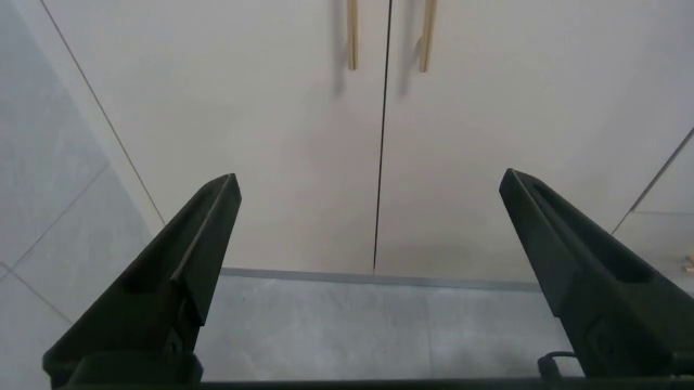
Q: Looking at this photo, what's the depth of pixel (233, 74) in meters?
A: About 0.430 m
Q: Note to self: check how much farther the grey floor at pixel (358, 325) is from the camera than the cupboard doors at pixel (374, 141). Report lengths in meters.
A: About 0.246 m
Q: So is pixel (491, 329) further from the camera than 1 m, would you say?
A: No
